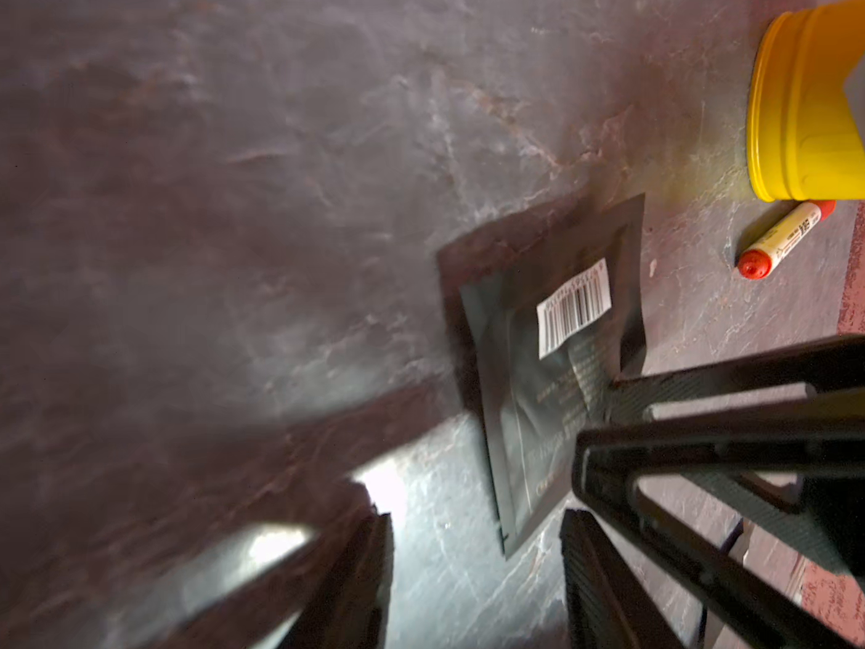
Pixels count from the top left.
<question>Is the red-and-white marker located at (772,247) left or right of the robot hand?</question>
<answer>right</answer>
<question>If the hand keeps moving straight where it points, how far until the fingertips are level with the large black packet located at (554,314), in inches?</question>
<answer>2 in</answer>
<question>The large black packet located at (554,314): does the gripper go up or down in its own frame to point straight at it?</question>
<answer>up</answer>
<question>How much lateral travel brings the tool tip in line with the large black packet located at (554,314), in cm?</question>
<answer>right: 2 cm</answer>
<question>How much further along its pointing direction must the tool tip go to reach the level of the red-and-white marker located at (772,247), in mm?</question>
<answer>152 mm</answer>
